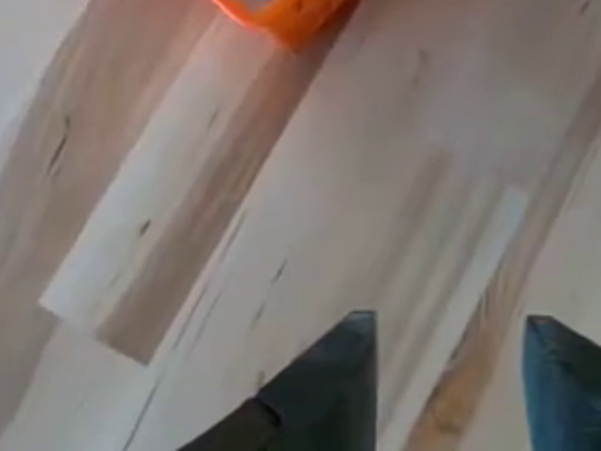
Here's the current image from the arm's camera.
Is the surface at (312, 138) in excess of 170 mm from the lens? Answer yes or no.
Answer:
Yes.
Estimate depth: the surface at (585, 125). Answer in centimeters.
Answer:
23 cm.
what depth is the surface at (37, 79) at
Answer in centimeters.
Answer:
26 cm.
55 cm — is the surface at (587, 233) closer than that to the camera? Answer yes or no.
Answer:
Yes.
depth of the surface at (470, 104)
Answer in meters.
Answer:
0.24 m.
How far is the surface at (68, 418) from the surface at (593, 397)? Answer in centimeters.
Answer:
20 cm.
